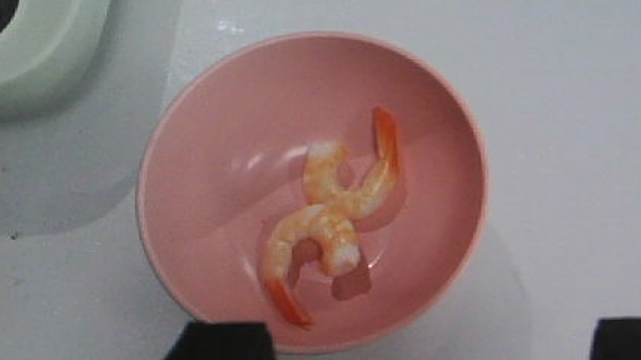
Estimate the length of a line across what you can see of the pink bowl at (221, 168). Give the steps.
True span: about 13.3 cm
Opposite edges: (156, 128), (473, 251)
Apparent span = sqrt((473 - 156)^2 + (251 - 128)^2) = 340 px
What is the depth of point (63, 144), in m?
0.35
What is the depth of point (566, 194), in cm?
34.5
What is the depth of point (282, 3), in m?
0.39
